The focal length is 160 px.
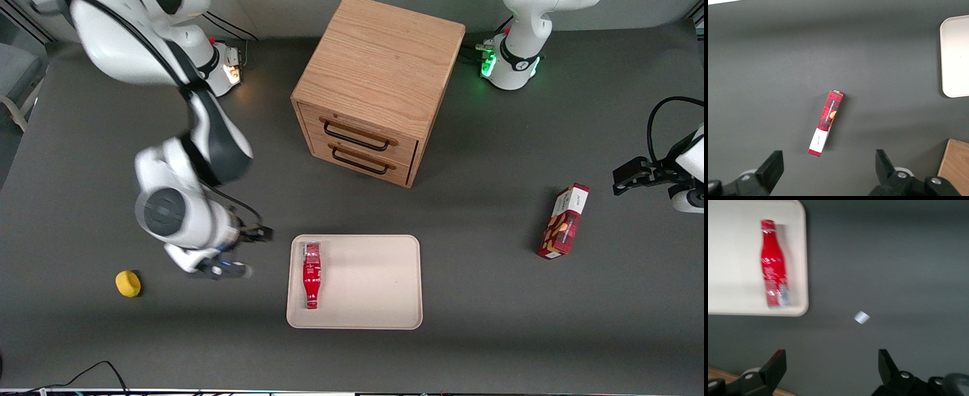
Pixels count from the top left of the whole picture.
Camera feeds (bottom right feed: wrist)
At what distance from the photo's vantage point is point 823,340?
0.42 metres

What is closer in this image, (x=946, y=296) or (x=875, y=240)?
(x=875, y=240)

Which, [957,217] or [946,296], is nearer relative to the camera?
[957,217]

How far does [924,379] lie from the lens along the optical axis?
17.80 inches

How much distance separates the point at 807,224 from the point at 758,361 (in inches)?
15.25

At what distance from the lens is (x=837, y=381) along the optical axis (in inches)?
17.84

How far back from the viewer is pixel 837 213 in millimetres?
349

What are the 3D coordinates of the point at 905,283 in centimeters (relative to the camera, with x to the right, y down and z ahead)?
(15.9, -3.7, 38.4)

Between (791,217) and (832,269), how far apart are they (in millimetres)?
147

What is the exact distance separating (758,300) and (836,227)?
0.856 feet

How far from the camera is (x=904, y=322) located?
16.07 inches

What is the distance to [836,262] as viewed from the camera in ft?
1.23

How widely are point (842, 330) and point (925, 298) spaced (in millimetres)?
226

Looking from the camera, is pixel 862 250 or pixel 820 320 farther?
pixel 820 320

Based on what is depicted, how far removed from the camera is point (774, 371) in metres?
0.12

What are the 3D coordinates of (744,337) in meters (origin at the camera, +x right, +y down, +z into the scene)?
(-0.260, 0.105, 0.421)

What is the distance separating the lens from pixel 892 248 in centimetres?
36.6
